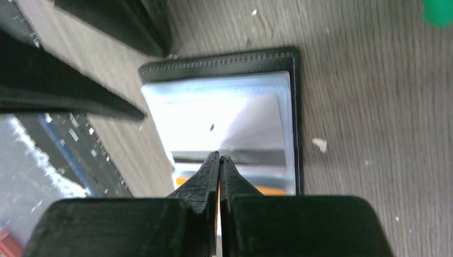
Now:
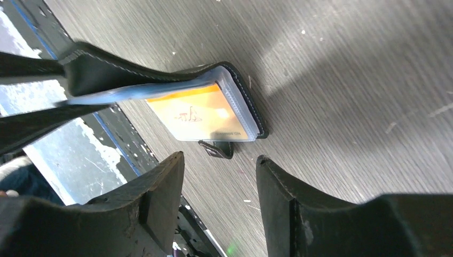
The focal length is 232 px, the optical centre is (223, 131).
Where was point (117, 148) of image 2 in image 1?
[87, 189]
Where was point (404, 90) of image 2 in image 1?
out of view
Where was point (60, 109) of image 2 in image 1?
moved
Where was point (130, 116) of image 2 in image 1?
[123, 171]
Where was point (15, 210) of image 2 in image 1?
on the gripper
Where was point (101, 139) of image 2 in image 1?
[61, 170]
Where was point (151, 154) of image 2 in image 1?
hidden
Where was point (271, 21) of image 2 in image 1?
[370, 196]
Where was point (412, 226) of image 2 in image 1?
on the gripper
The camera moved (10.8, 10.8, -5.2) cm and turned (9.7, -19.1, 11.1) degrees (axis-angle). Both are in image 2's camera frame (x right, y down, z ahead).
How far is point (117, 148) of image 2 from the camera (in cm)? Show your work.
In image 1: (87, 189)
Lens distortion: small
Corrected for the turn = (87, 189) rotated by (-9.7, 19.1, -11.1) degrees = (187, 240)
Shift in y = 240 - 148 = 92 px
Pixels from centre = 240 - 131 = 109 px
Depth = (focal length * move down - pixels from centre * move ahead) / shift = (232 * 10.8 - 109 * (-5.2)) / 92 = (2505.6 - (-566.8)) / 92 = 3072.4 / 92 = 33.4 cm
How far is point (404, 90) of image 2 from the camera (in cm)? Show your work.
In image 1: out of view, so can't triangulate
Depth by eye ≈ 12.5 cm
